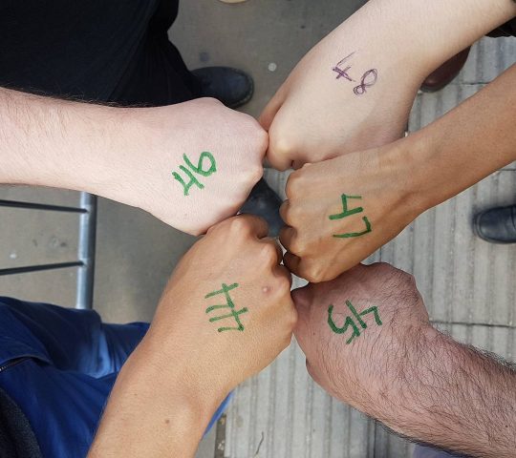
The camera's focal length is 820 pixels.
Please compute the straight-line distance between the black shoe at 225,85 and the metal pole at 86,251.

approximately 0.43 metres

Give me the width of the metal pole at 86,251, please.

approximately 0.03 metres

